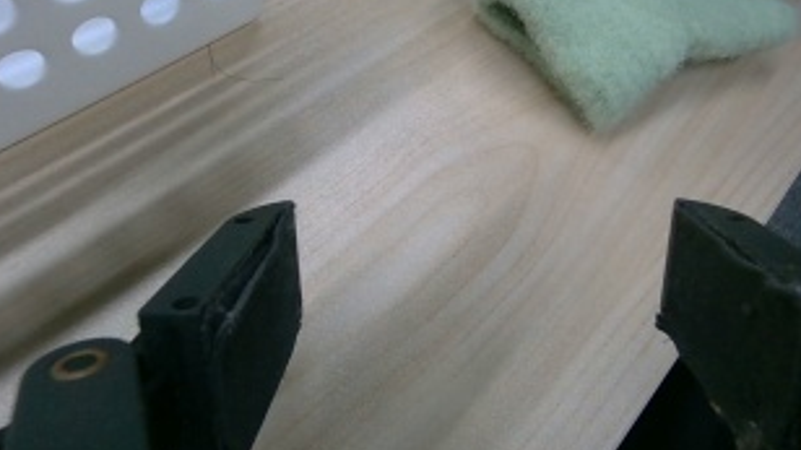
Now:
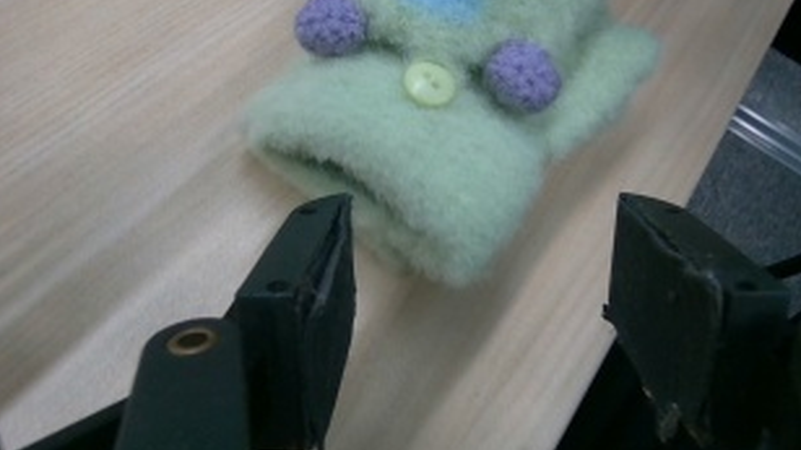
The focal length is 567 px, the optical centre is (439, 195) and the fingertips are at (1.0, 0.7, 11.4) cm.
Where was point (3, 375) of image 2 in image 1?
[288, 153]
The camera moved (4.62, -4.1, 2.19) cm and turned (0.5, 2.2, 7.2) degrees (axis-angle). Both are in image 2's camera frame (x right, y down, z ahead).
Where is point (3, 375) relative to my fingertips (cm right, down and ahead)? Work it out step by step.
Same point in image 1: (288, 153)
Lens distortion: small
Corrected for the turn = (288, 153) rotated by (-0.5, -2.2, -7.2) degrees = (261, 178)
Shift in x = 261 − 3 = 258 px
Pixels from centre = 261 − 439 = -178 px
Depth = (focal length × move right − pixels from centre × move ahead) ÷ shift = (567 × 4.62 − (-178) × 2.19) ÷ 258 = (2619.54 − (-389.82)) ÷ 258 = 3009.36 ÷ 258 = 11.7 cm
Right of the camera = (x − centre x) × depth ÷ focal length = (3 − 439) × 11.7 ÷ 567 = -9.0 cm
Down from the camera = (y − centre y) × depth ÷ focal length = (375 − 195) × 11.7 ÷ 567 = 3.7 cm
From the fingertips = (right, down, depth) − fingertips = (-9.0, 3.7, 11.7) − (1.0, 0.7, 11.4) = (-10.0, 3.0, 0.3) cm
Would closing now pinch that exact spot? no
